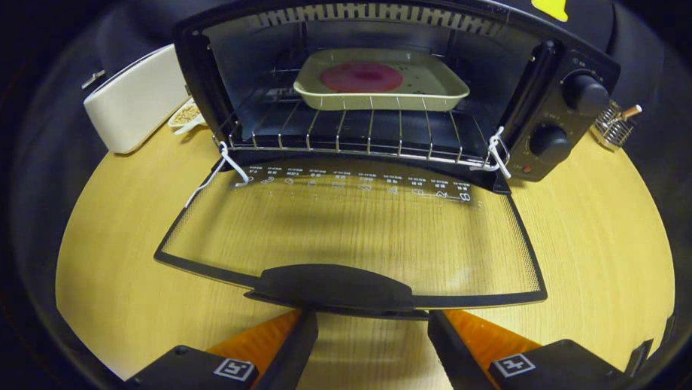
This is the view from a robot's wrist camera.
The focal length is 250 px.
**Please tell me the depth of point (544, 267) as seen from the camera. Tell me briefly.**
Somewhere near 17.1 cm.

**Point (384, 266) is how far from the camera? Tell me briefly.**
About 18.2 cm from the camera.

**Checking: how far is point (379, 228) from my camera right now? Tell me briefly.**
Depth: 20.4 cm.

